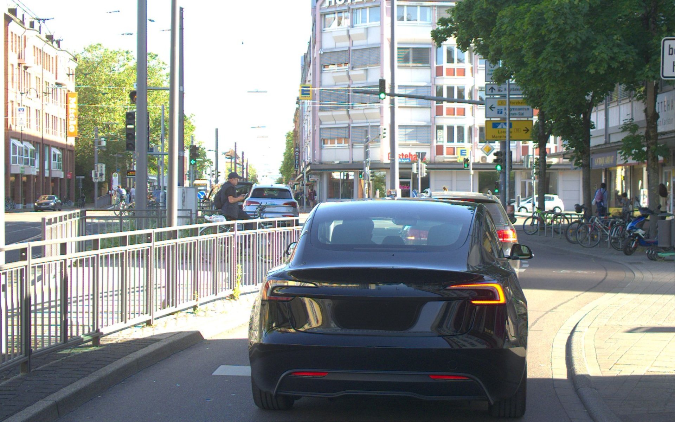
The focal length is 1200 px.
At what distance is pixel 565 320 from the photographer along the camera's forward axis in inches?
557

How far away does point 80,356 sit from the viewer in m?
9.85

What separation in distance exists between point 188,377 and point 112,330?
119 centimetres

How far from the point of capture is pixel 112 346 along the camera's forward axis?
10.4 m

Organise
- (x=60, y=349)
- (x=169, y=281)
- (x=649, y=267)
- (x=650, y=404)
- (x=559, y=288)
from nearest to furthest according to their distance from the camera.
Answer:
(x=650, y=404) → (x=60, y=349) → (x=169, y=281) → (x=559, y=288) → (x=649, y=267)

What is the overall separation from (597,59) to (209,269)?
17497mm

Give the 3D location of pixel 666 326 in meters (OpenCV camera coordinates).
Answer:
(3.69, 1.33, 13.44)

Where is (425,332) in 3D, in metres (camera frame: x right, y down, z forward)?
(0.54, 0.75, 7.23)

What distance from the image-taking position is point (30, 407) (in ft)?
25.3

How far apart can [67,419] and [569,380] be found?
4147mm

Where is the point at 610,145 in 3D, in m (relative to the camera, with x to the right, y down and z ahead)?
(10.26, -2.27, 44.95)

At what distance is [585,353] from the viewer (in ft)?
36.5

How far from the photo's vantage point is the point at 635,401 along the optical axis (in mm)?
8717

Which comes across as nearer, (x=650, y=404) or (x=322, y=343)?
(x=322, y=343)

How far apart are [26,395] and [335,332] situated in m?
2.22

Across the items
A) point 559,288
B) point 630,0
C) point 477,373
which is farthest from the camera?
point 630,0

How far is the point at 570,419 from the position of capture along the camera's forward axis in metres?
8.13

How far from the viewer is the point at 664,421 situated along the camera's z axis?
7.87m

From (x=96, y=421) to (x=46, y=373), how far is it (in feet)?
4.31

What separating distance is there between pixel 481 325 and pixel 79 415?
2.76m

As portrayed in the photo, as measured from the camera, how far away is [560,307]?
15.4 metres

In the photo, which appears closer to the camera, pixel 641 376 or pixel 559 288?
pixel 641 376

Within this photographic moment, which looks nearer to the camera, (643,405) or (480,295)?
(480,295)
